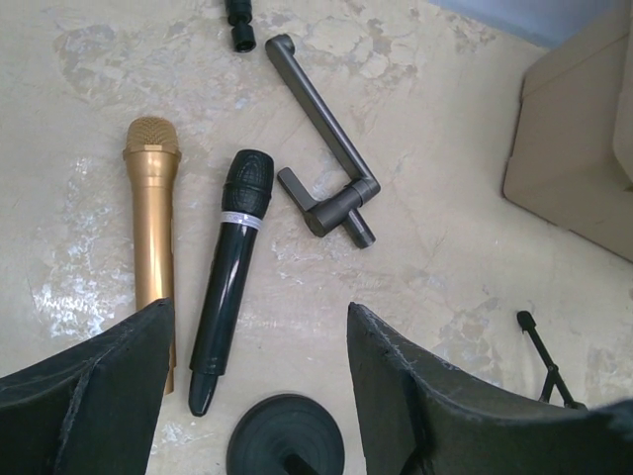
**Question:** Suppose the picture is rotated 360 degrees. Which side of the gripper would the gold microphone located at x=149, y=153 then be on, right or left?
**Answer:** left

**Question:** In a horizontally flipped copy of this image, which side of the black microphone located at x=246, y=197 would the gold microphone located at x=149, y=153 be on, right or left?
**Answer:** right

